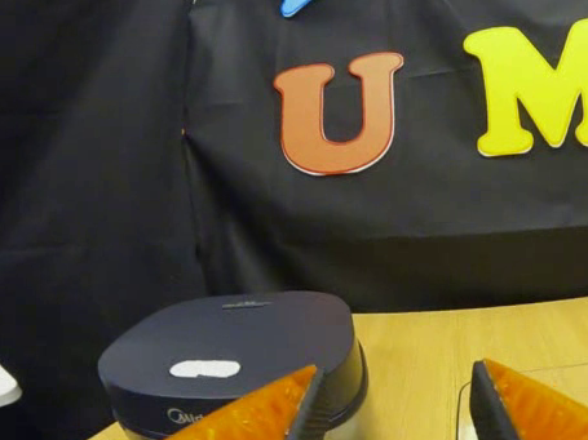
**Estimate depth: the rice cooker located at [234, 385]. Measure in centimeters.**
22.1 cm

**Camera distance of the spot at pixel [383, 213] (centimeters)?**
83.6 cm

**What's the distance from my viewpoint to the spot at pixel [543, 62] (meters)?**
0.612 m

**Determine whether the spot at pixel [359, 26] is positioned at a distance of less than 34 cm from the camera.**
No

